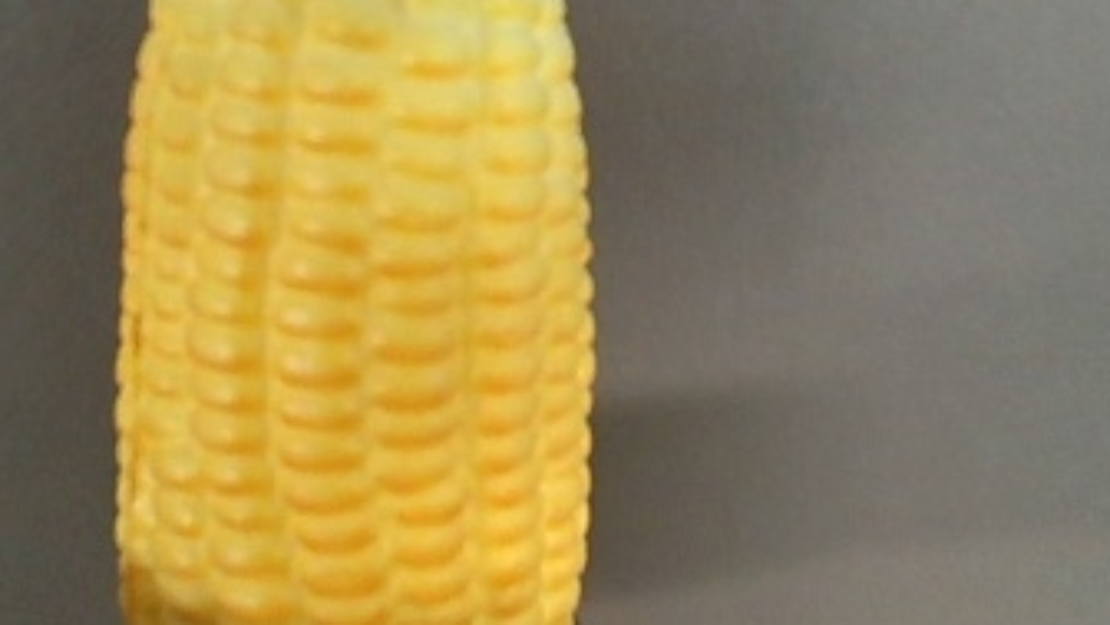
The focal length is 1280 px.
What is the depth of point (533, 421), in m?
0.12
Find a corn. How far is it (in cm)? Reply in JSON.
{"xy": [355, 365], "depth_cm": 10.9}
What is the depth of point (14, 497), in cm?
16.9
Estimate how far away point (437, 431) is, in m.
0.11
